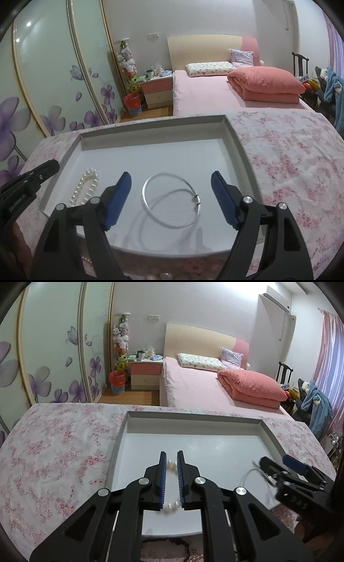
- The pearls @ [170, 467] or the surface at [121, 314]: which one is farther away from the camera?
A: the surface at [121, 314]
B: the pearls @ [170, 467]
- A
- Check whether the distance from the camera to the surface at [104, 337] is below 1100mm.
A: Yes
B: No
- B
- I need the actual distance from the pearls @ [170, 467] to the surface at [72, 364], not the on-screen one.
A: 1338mm
B: 2093mm
- A
- Where along the depth axis is the surface at [127, 415], counting from the camera?
A: 102mm
B: 243mm
C: 376mm
D: 157mm
- B
- Say the depth of the surface at [277, 359].
A: 964mm
B: 3982mm
C: 1959mm
D: 474mm
- C
